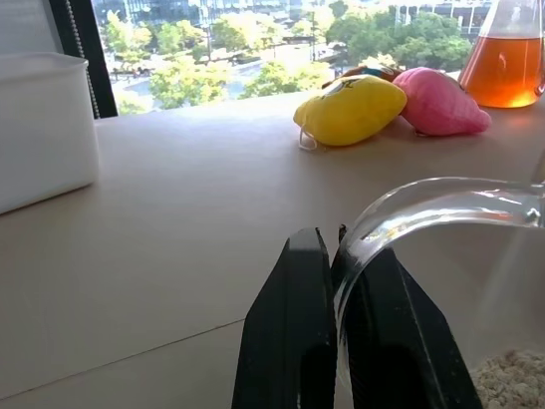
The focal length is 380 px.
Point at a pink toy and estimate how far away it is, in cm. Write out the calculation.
Location: (438, 102)
Edge pixels: (401, 72), (463, 134)
Span in pixels = √((463 - 401)² + (134 - 72)²) = 88 px
True span ≈ 8.5 cm
Distance from the camera = focal length · true span / span in pixels = 380 · 8.5 / 88 = 36.7 cm
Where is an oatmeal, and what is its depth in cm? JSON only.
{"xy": [540, 397], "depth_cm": 11.9}
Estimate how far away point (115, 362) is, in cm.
15.6
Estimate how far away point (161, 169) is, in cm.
33.6
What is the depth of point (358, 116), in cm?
34.4
